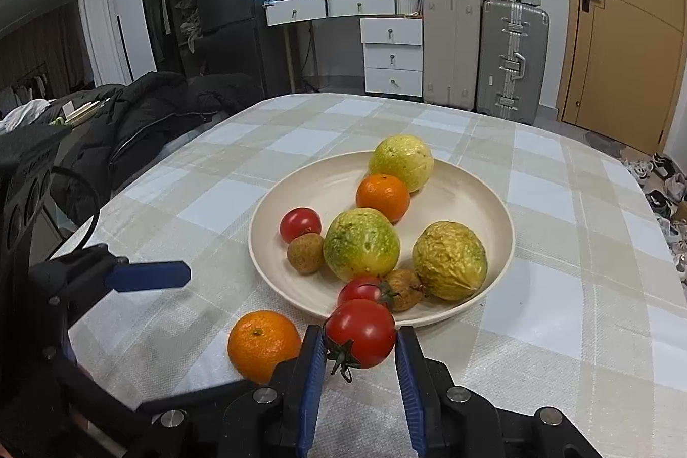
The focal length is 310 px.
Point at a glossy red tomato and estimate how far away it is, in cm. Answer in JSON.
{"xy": [301, 220], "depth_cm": 24.7}
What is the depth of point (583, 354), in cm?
16.7
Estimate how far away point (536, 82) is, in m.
1.308
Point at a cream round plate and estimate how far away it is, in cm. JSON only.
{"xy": [323, 186], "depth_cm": 33.0}
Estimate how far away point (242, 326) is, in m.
0.163
